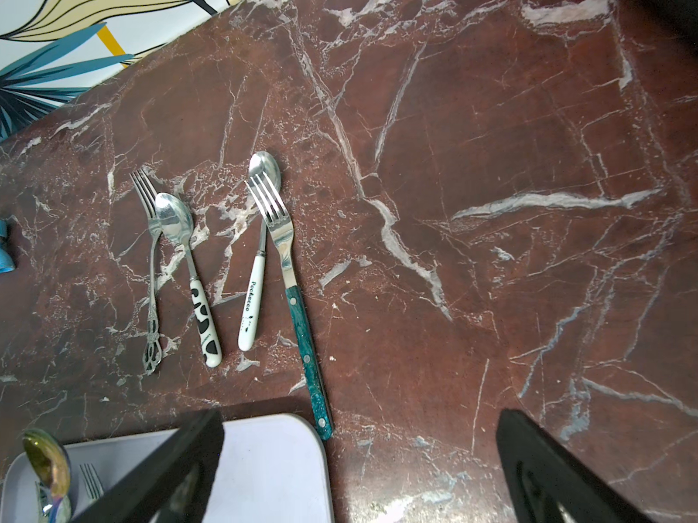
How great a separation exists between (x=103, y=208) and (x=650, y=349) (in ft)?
1.803

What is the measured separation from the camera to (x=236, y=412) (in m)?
0.267

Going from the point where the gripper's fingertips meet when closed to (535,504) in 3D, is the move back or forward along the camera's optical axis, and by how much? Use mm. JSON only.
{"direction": "back", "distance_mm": 17}

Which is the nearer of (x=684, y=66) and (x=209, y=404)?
(x=684, y=66)

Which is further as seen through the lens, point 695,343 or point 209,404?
point 209,404

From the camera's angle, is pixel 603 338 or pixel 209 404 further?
pixel 209 404

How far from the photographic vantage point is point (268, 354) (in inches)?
10.49

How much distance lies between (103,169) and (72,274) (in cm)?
13.2

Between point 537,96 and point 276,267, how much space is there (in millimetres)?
256

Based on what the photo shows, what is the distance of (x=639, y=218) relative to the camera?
0.622ft

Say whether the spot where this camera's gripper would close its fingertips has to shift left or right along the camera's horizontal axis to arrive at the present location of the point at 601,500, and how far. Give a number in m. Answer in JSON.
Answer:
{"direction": "right", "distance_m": 0.049}

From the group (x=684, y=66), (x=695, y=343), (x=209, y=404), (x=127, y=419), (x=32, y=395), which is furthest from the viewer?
(x=32, y=395)

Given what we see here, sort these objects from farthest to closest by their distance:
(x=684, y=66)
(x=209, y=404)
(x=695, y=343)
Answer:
(x=209, y=404), (x=684, y=66), (x=695, y=343)

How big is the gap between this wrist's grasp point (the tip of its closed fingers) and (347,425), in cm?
15.3

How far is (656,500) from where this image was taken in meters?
0.166

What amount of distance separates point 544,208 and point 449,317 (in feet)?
0.333

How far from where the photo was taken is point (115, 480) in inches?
11.62

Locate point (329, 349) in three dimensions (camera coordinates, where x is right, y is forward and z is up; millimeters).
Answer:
(-16, 248, -68)

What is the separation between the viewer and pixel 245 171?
1.022 feet

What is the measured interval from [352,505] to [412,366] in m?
0.105

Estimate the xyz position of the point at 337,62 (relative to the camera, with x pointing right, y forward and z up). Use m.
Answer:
(-0.011, 0.295, 0.189)

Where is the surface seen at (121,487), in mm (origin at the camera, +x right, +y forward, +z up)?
(-49, 65, -45)

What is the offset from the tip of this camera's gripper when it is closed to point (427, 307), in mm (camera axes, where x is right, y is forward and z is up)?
(58, 131, 17)

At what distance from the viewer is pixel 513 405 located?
197mm

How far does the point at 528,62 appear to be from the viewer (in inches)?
9.10

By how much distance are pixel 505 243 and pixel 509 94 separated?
0.379 ft

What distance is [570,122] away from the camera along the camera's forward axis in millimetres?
213
